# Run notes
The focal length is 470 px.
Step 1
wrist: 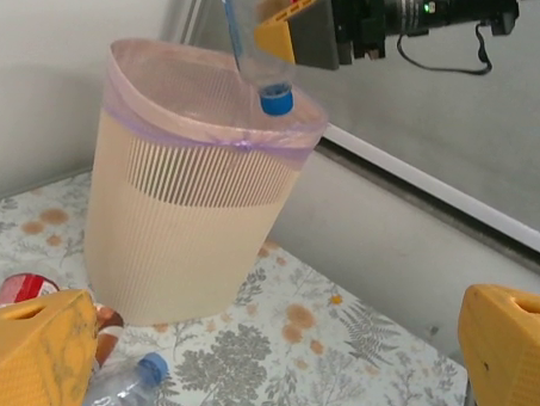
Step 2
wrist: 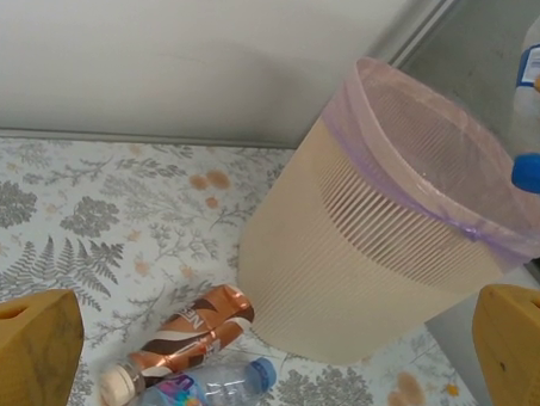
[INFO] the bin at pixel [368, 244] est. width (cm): 24.9
